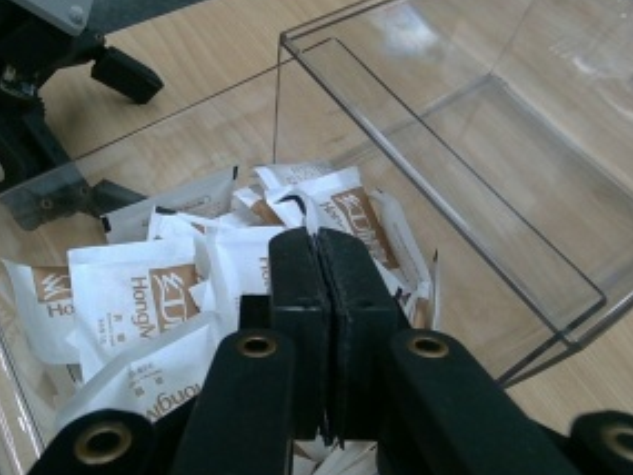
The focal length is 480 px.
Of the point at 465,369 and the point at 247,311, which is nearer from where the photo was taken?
the point at 465,369

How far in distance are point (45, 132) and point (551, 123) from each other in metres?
0.315

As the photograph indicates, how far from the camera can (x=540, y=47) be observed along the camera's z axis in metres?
0.320

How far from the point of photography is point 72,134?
297mm

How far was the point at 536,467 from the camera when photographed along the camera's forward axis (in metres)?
0.052

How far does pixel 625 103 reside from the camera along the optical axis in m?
0.299

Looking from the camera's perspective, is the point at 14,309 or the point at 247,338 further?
the point at 14,309

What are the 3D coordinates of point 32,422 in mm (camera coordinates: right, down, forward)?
(-82, 54, 132)

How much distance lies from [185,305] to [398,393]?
0.439ft

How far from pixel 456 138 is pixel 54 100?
0.269m

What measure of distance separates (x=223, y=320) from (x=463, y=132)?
0.734 ft

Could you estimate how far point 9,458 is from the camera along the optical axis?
0.419 feet

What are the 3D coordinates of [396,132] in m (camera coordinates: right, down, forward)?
(0.029, -0.039, 0.182)

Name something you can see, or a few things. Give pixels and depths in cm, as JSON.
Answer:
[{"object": "packets", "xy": [134, 294], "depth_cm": 18.1}]

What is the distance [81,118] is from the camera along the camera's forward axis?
304 millimetres

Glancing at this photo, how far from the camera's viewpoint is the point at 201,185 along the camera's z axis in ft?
0.735

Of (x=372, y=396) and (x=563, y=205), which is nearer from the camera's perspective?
(x=372, y=396)

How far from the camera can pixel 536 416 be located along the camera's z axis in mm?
244
